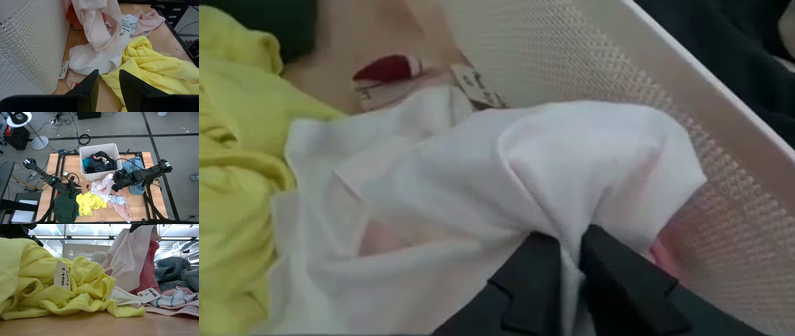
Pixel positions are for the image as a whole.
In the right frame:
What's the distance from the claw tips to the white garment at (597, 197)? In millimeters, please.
roughly 14 mm
